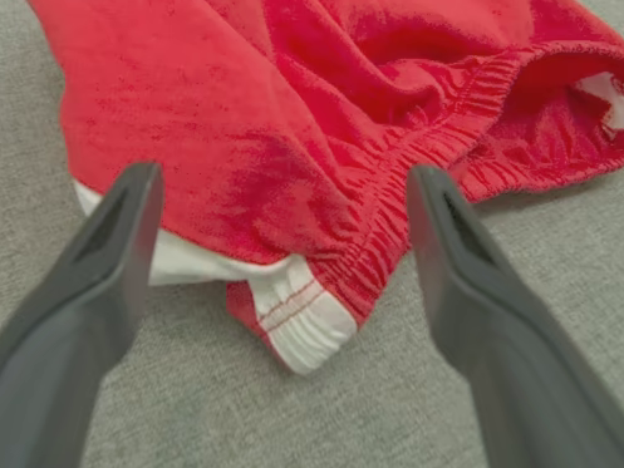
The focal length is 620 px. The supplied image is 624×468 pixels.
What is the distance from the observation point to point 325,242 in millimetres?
150

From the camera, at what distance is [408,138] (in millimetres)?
196

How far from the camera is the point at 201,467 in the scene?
151 millimetres

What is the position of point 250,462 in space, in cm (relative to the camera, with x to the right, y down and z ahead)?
(-1.5, 5.4, 15.4)

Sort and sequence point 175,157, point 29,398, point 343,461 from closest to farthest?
point 29,398, point 175,157, point 343,461

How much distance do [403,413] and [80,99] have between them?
11.6 centimetres

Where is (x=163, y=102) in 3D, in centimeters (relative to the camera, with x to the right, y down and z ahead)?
(-3.4, -3.1, 13.8)

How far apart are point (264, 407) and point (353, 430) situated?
2.4cm

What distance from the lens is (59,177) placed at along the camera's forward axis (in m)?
0.191

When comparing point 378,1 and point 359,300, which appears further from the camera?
point 378,1

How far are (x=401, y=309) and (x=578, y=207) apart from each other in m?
0.093

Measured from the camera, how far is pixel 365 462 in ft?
0.530

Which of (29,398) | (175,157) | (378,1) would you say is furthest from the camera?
(378,1)

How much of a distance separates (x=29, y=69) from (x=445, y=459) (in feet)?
0.634

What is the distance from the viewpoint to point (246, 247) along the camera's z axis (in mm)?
146

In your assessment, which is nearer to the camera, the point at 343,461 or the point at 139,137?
the point at 139,137

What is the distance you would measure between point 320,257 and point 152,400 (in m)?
0.055

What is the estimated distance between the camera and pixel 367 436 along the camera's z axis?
165 mm

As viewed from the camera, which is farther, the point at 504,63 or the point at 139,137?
the point at 504,63

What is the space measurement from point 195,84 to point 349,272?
6.0cm

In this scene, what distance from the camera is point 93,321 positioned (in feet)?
0.254

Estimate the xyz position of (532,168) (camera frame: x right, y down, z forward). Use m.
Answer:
(0.082, -0.025, 0.231)

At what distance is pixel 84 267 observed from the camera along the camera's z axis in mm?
80
